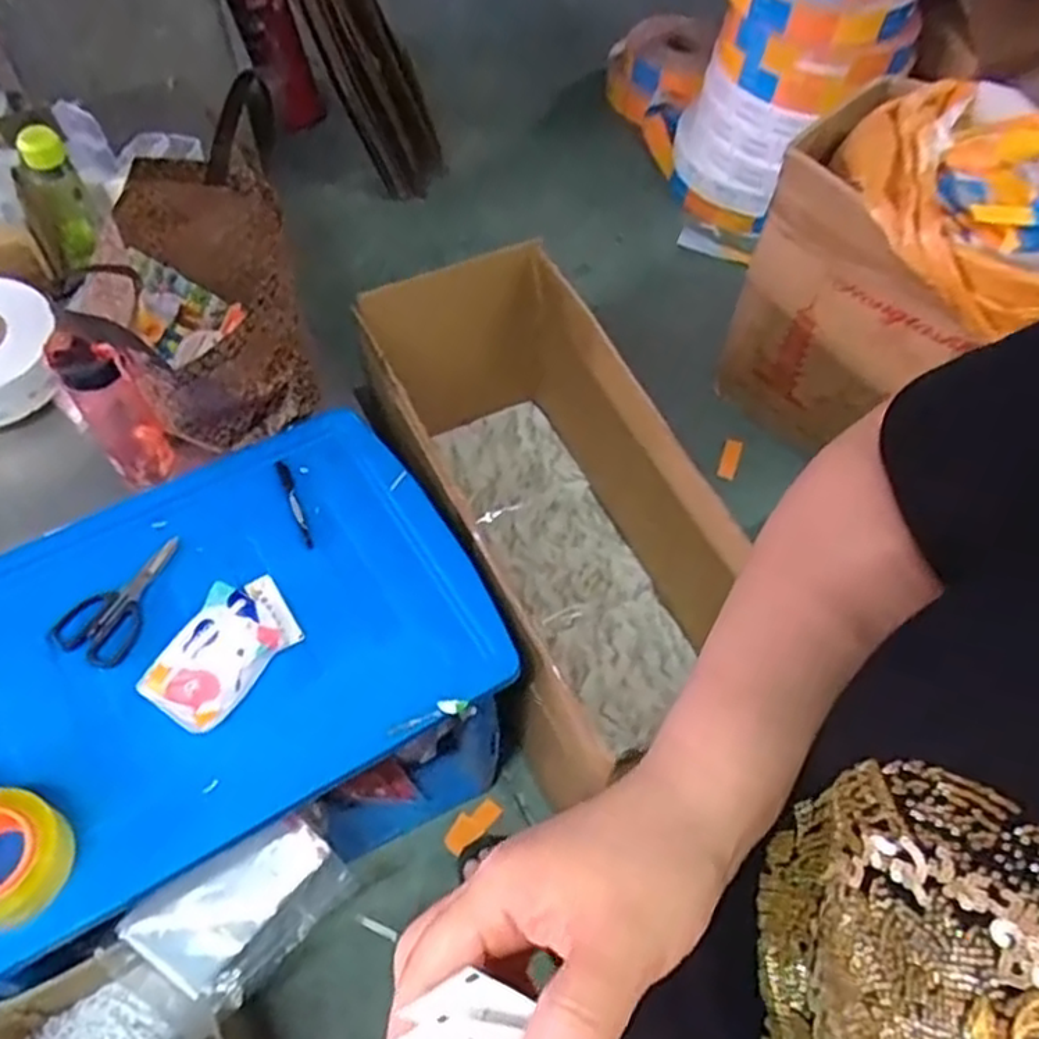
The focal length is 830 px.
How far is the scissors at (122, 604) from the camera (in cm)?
94.0
